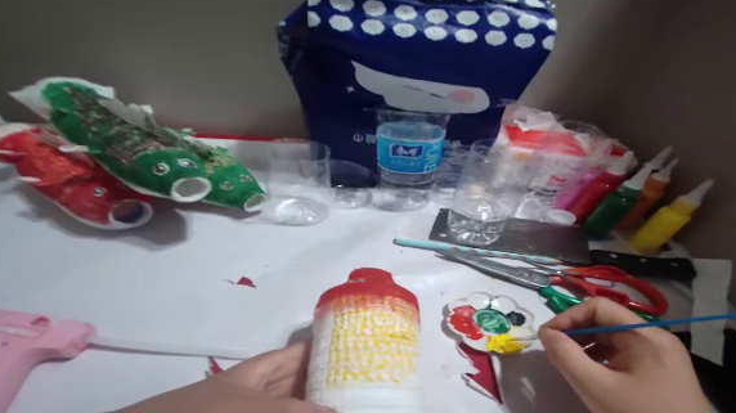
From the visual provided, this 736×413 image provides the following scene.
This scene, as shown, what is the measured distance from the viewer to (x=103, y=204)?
36.9cm

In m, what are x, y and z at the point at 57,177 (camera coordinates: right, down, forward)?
(-0.263, -0.030, 0.385)

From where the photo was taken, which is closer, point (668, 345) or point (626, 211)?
point (668, 345)

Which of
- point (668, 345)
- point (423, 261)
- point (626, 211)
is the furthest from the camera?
point (626, 211)

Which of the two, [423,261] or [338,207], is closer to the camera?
[423,261]

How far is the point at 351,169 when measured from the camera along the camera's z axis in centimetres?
46.6

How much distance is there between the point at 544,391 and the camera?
0.261 meters

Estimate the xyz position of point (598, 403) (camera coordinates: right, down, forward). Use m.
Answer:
(0.129, 0.145, 0.192)

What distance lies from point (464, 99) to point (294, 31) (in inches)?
7.28

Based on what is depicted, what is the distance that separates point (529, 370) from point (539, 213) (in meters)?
0.267

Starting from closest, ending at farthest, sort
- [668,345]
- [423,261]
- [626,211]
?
1. [668,345]
2. [423,261]
3. [626,211]

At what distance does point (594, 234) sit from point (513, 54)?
265mm

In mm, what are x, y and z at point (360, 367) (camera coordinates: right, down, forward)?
(-4, 110, 193)

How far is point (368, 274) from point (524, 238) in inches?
9.60

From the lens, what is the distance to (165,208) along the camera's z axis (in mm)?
446

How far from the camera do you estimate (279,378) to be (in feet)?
0.720

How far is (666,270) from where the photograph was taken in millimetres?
375

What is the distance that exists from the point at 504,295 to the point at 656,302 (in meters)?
0.154

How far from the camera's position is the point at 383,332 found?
0.690ft

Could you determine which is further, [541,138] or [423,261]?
[541,138]

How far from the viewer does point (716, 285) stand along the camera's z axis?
0.353 m

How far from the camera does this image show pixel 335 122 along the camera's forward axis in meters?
0.458

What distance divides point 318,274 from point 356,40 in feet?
0.857
